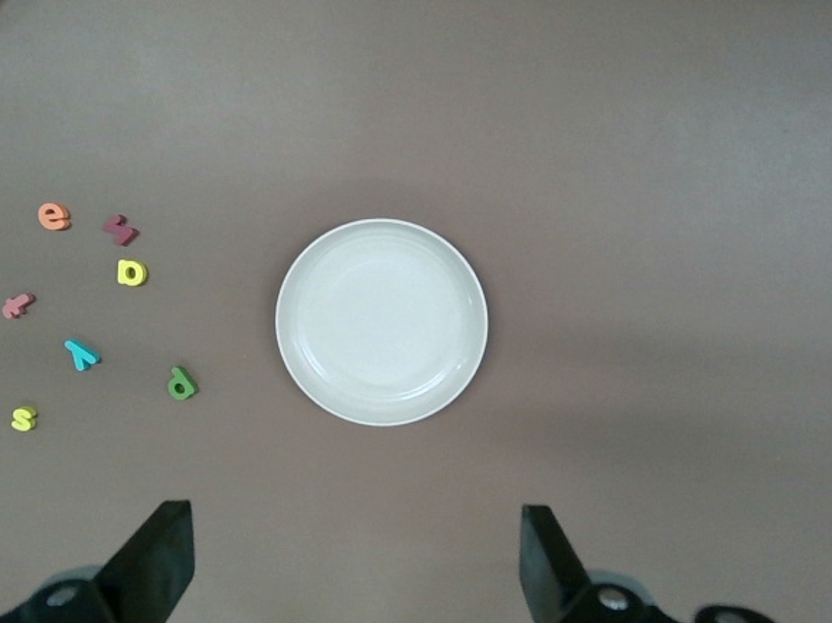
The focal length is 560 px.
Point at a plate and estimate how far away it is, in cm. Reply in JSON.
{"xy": [381, 303], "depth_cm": 53.8}
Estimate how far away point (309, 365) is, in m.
0.547
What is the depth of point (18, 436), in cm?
59.5
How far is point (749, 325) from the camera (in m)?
0.528
